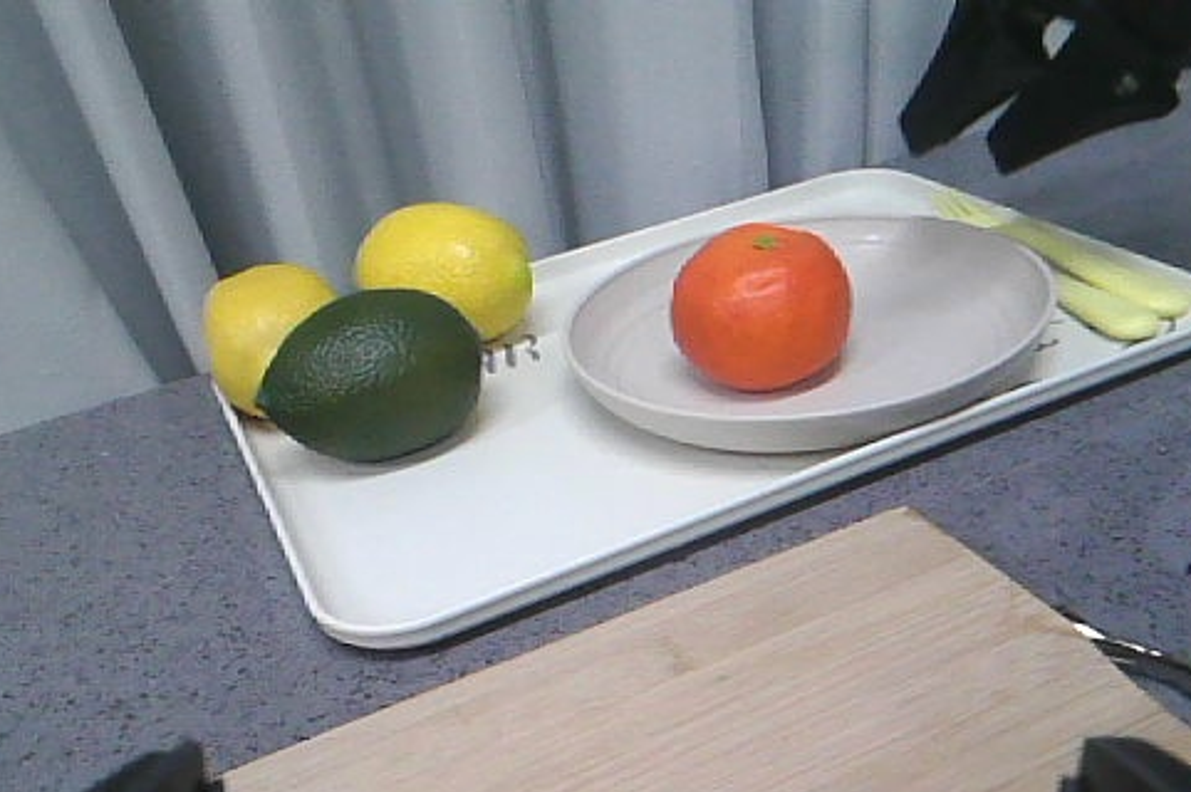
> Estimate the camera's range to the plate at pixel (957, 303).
0.529 m
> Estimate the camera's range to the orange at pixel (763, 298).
0.451 m
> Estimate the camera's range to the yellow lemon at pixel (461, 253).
0.525 m
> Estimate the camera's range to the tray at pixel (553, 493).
0.448 m
